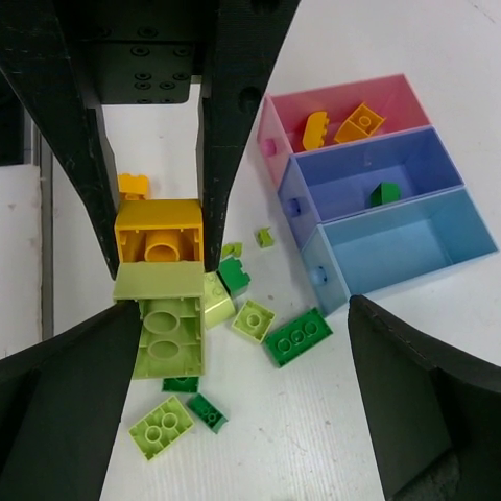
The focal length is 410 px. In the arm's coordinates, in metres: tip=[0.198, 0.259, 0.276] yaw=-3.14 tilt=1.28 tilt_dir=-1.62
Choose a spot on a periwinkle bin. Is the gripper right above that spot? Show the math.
Periwinkle bin: at (329, 185)
Spot straight below the gripper: (207, 382)
Offset right in the picture ≈ 0.129 m
Offset up in the picture ≈ 0.216 m
Picture right, in the arm's axes = (cos(yaw), sin(yaw)) = (cos(-3.14), sin(-3.14)) = (-1.000, -0.002)
Picture up, in the arm's axes = (-sin(yaw), cos(yaw)) = (0.002, -1.000)
Move = offset right * picture right + offset up * picture up = 0.129 * (-1.000, -0.002) + 0.216 * (0.002, -1.000) = (-0.129, -0.216) m
Goal = tip + move = (0.198, 0.259) + (-0.129, -0.216) = (0.069, 0.043) m
Length of the move = sqrt((-0.129)^2 + (-0.216)^2) = 0.252 m
Lined up (within 0.02 m)? 0.252 >= 0.02, so no
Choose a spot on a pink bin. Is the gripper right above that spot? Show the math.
Pink bin: at (388, 96)
Spot straight below the gripper: (207, 382)
Offset right in the picture ≈ 0.197 m
Offset up in the picture ≈ 0.319 m
Picture right, in the arm's axes = (cos(yaw), sin(yaw)) = (cos(-3.14), sin(-3.14)) = (-1.000, -0.002)
Picture up, in the arm's axes = (-sin(yaw), cos(yaw)) = (0.002, -1.000)
Move = offset right * picture right + offset up * picture up = 0.197 * (-1.000, -0.002) + 0.319 * (0.002, -1.000) = (-0.196, -0.319) m
Goal = tip + move = (0.198, 0.259) + (-0.196, -0.319) = (0.002, -0.060) m
Length of the move = sqrt((-0.196)^2 + (-0.319)^2) = 0.374 m
Lined up (within 0.02 m)? 0.374 >= 0.02, so no
